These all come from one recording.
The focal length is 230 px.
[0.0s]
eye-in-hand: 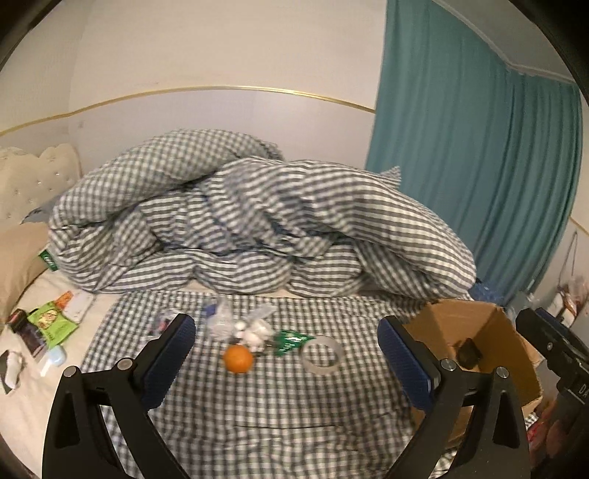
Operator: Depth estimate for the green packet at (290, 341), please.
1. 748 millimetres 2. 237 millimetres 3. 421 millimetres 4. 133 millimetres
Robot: 3.
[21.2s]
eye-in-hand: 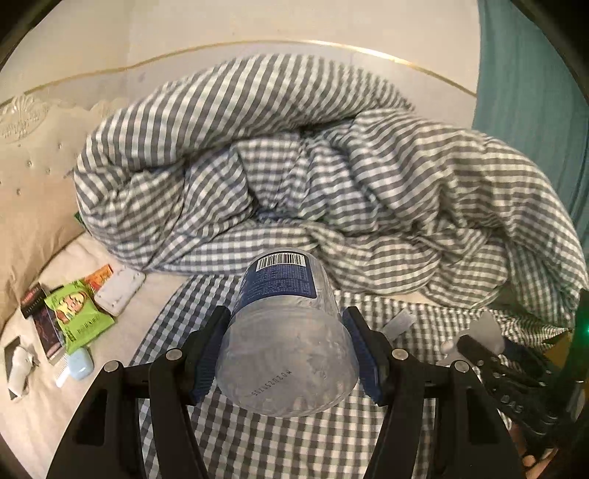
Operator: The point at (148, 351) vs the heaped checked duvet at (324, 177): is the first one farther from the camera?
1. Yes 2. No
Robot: 2.
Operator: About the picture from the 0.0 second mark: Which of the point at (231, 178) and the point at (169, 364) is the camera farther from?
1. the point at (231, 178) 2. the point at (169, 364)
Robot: 1.
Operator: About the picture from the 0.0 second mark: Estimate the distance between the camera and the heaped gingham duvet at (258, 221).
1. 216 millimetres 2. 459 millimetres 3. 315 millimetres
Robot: 2.
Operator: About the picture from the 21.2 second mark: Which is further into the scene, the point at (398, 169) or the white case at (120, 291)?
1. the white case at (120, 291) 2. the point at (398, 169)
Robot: 1.
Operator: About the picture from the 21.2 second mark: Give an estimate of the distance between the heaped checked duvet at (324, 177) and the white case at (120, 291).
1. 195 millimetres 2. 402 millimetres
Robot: 2.
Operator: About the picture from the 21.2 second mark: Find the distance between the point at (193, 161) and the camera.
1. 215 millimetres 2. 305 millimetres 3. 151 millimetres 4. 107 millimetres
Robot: 2.
